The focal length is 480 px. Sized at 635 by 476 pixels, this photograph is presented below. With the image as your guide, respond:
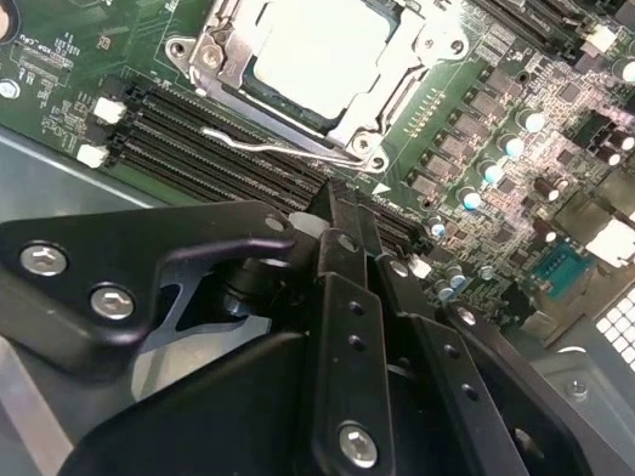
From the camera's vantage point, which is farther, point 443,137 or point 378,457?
point 443,137

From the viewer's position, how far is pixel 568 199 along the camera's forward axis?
22.8 centimetres

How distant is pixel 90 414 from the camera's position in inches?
2.50

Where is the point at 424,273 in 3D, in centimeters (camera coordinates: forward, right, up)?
(22.2, 4.9, -1.6)

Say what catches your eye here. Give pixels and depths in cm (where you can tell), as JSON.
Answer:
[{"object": "thin wire locking lever", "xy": [271, 147]}, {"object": "cpu cover", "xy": [413, 68], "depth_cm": 19.0}]

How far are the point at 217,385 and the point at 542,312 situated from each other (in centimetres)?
20.4

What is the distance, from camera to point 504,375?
0.103 m

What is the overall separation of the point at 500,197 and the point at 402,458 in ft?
0.580

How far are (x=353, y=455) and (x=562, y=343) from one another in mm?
202

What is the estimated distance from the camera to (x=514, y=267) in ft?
0.805

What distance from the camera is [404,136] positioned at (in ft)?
0.681

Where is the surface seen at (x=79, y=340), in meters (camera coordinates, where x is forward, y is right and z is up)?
(0.064, -0.032, -0.014)

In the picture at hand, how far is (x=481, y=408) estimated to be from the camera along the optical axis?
8.1 cm

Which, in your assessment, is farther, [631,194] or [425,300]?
[631,194]

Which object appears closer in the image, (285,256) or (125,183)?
(285,256)

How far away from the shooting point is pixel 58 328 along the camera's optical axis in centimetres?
6.4

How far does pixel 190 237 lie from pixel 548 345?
20.3 cm

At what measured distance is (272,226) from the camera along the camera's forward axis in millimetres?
110
